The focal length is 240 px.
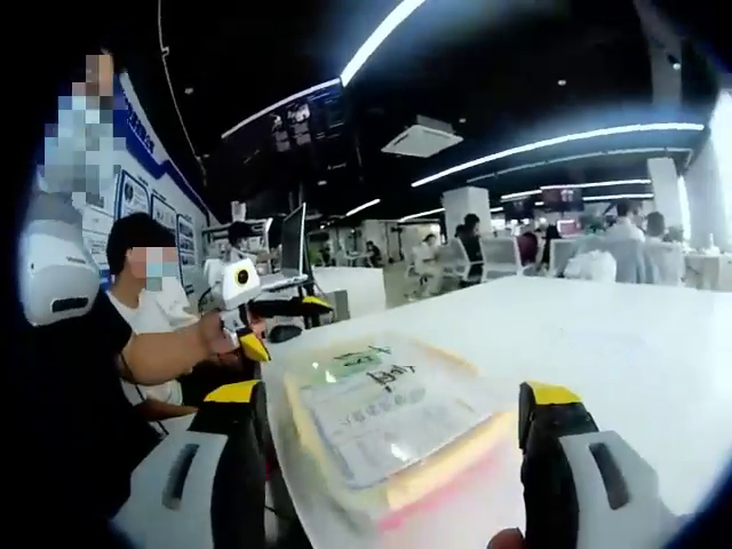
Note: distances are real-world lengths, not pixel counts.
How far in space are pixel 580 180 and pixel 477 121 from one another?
266.4 centimetres

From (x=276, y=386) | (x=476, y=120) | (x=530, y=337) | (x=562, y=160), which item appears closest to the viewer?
(x=276, y=386)

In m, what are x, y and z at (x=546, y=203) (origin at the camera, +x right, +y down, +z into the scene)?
(2.218, -1.084, 2.861)

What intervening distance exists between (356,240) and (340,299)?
321.1 cm

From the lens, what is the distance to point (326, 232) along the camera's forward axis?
507.5cm

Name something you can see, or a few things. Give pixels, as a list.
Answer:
- box [383, 418]

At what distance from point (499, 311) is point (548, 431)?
24.59 inches

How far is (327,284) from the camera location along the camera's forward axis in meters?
2.103

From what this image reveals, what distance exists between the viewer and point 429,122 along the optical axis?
107.36 inches

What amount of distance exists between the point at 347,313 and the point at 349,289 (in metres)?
0.220

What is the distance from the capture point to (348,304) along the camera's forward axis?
210.7 cm

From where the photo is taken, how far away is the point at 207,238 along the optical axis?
12.366 ft

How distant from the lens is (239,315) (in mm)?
291

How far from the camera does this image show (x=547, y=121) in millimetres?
2458

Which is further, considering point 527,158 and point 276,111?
point 527,158

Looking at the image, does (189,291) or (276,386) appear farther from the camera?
(189,291)

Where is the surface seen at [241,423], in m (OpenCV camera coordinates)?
(-0.052, 0.050, 0.061)

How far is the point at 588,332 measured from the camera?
0.380 metres
